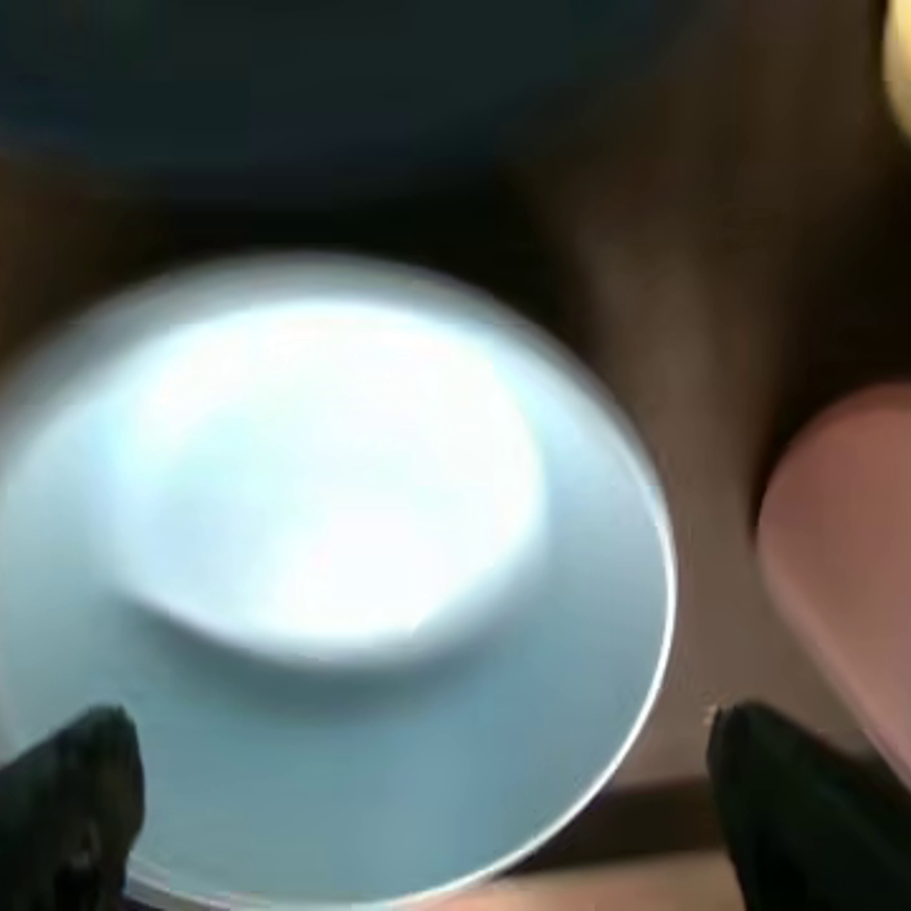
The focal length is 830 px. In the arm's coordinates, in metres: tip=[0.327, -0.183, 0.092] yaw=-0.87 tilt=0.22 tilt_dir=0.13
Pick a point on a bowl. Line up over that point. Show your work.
Bowl: at (299, 557)
Where the gripper would land: (366, 495)
Offset right in the image ≈ -0.015 m
Offset up in the image ≈ -0.015 m
Image right, in the arm's axes = (cos(yaw), sin(yaw)) = (cos(-0.87), sin(-0.87)) = (0.645, -0.764)
Image up, in the arm's axes = (-sin(yaw), cos(yaw)) = (0.764, 0.645)
Move = offset right × image right + offset up × image up = -0.015 × (0.645, -0.764) + (-0.015) × (0.764, 0.645) = (-0.021, 0.002) m
New position = tip + move = (0.327, -0.183) + (-0.021, 0.002) = (0.306, -0.181) m
Distance to move = √((-0.021)² + 0.002²) = 0.021 m
Lined up to begin with (within 0.02 m)? 0.021 ≥ 0.02, so no
